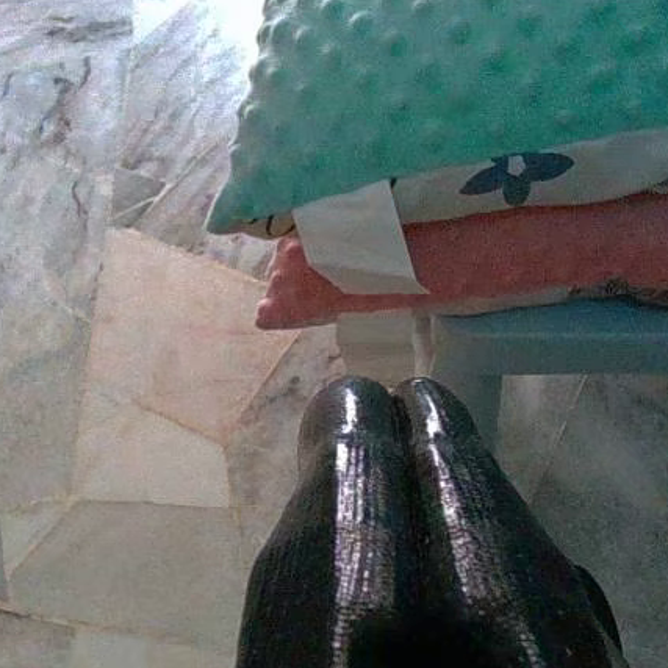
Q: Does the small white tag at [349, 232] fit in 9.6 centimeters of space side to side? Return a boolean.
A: true
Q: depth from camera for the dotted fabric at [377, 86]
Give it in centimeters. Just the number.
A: 27.2
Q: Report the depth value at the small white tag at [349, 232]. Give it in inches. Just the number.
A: 11.4
